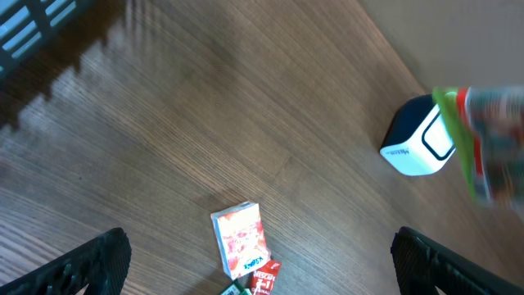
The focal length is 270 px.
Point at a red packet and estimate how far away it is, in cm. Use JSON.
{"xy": [264, 275], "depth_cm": 33.3}
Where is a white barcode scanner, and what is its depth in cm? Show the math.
Location: (417, 148)
Endpoints: (396, 114), (444, 163)
Span in pixels = √((444 − 396)² + (163 − 114)²) = 69 px
Physical span ≈ 10.7 cm
Depth = focal length × physical span / span in pixels = 270 × 10.7 / 69 = 41.9 cm
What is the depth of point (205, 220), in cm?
30.6
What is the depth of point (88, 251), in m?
0.074
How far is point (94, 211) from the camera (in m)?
0.258
